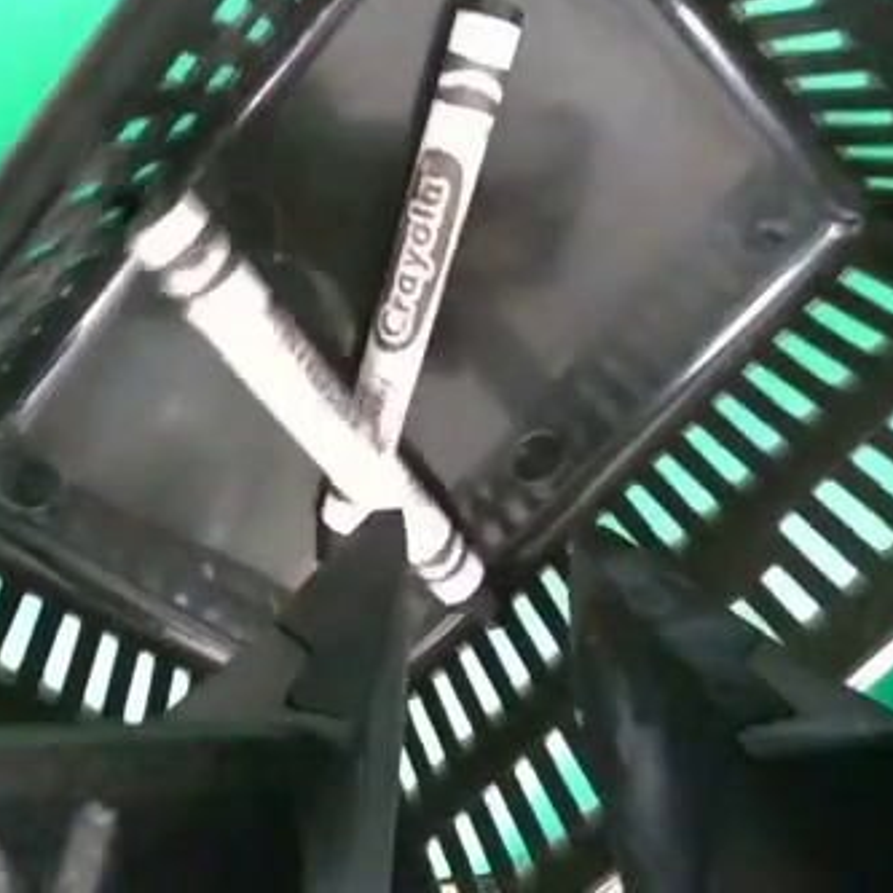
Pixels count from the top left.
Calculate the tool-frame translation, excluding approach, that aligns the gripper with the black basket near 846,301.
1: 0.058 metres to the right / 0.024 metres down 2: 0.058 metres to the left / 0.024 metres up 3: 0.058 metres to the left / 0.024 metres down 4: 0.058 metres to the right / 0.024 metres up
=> 4
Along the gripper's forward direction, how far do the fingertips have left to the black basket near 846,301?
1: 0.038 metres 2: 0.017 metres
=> 1
